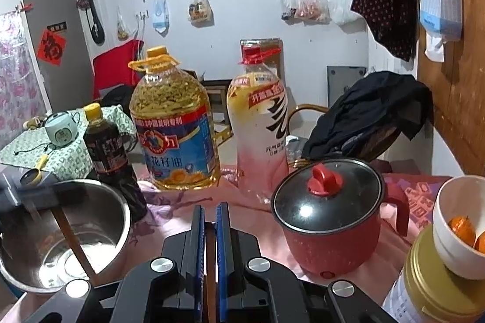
- the large yellow cooking-oil bottle est. width: 6.1 inches
- approx. length of the large yellow cooking-oil bottle: 11.7 inches
- the pink-clothed worktop depth estimate: 21.0 inches
